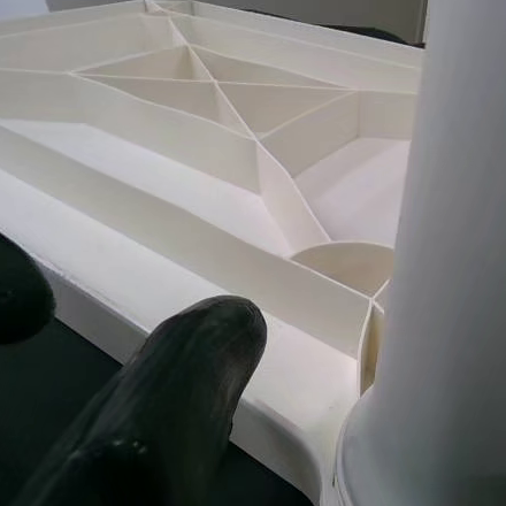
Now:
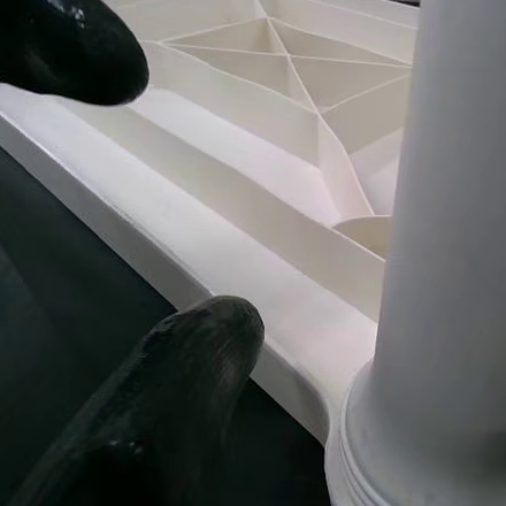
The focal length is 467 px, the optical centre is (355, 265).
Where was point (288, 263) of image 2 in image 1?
hidden
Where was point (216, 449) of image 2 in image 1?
on the gripper
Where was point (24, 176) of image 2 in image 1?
out of view
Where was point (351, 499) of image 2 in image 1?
out of view
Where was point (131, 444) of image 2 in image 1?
on the gripper
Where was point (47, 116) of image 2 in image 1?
out of view
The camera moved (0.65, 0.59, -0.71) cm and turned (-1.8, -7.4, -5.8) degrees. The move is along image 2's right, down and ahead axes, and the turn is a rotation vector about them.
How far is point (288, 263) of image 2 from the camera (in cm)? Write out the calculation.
Match in image 1: hidden, so can't triangulate
Estimated depth: about 16.7 cm
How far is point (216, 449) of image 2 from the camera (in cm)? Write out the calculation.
Match in image 1: it moves with the camera, so can't triangulate
Estimated depth: about 6.8 cm
